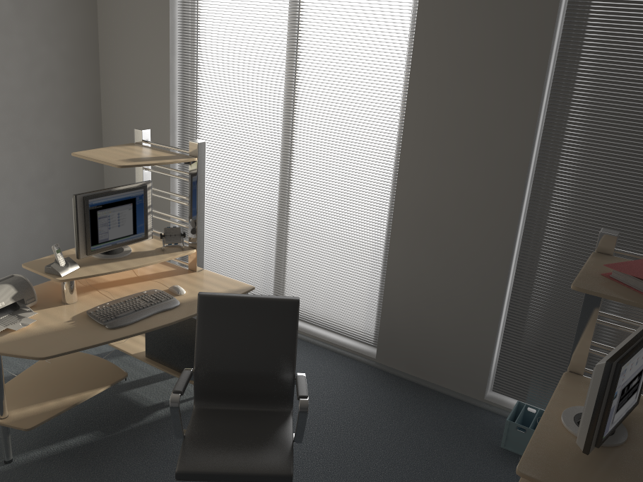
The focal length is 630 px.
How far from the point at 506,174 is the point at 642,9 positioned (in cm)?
108

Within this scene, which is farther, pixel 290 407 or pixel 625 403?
pixel 290 407

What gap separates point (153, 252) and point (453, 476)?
85.4 inches

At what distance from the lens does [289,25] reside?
4.25 m

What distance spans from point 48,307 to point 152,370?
1.02m

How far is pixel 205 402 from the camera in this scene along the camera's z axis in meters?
3.05

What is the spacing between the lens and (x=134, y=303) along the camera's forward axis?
11.4 feet

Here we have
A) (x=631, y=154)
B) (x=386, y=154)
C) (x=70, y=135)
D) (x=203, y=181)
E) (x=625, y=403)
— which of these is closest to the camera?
(x=625, y=403)

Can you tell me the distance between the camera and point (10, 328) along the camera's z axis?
3.12m

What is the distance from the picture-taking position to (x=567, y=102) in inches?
136

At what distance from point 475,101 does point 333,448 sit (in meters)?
2.17

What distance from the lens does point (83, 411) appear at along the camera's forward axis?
3.75 m

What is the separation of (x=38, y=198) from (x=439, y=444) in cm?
361

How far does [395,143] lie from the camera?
13.3 ft

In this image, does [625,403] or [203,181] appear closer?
[625,403]

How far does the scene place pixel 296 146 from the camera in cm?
461

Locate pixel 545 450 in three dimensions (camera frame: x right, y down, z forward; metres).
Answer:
(0.82, 0.77, 2.31)

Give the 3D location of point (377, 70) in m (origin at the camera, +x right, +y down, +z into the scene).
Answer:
(0.36, -1.09, 4.00)

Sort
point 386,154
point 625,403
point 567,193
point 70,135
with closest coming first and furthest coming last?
point 625,403 < point 567,193 < point 386,154 < point 70,135

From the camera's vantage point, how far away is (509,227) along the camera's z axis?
373 centimetres

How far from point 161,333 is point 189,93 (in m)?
2.02

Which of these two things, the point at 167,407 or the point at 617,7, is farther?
the point at 167,407

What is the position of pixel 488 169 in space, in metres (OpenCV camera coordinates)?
(0.99, -0.42, 3.71)
